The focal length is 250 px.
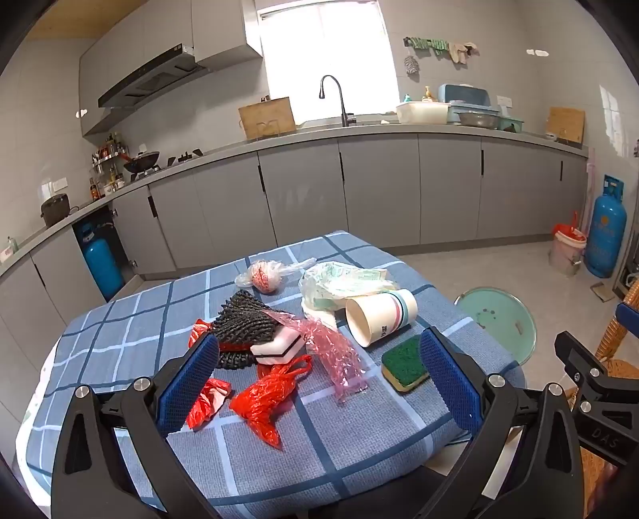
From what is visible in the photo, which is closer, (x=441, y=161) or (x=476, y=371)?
(x=476, y=371)

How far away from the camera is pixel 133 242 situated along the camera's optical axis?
4.884 feet

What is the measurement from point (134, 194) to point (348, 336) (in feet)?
5.595

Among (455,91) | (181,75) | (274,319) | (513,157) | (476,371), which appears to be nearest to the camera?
(476,371)

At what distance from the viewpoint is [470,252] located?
4.416 feet

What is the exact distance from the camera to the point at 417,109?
1021mm

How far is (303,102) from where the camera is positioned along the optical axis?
1499mm

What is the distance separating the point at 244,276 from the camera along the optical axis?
0.474 m

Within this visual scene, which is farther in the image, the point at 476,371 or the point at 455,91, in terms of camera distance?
the point at 455,91

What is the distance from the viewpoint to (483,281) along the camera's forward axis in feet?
3.604

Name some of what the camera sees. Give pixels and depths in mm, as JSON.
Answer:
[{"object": "white-and-pink sponge", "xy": [277, 347], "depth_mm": 278}, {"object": "black knobbly cloth", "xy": [244, 318], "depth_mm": 322}, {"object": "red plastic bag", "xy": [264, 399], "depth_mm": 220}, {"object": "blue checked cloth", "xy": [279, 459], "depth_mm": 191}, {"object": "green-and-yellow sponge", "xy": [403, 367], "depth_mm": 248}, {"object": "tipped paper cup", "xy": [380, 315], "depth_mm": 298}]

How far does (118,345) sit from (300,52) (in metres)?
1.956

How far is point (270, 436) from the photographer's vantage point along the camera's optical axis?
205 millimetres

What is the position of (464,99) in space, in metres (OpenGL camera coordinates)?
(1.005, 1.111, -1.174)

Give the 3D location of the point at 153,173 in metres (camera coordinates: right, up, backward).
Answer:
(-1.111, 0.606, -1.328)

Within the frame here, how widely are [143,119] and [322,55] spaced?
161.5cm

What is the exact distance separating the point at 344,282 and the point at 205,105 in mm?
1909

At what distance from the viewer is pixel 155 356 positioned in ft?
1.112
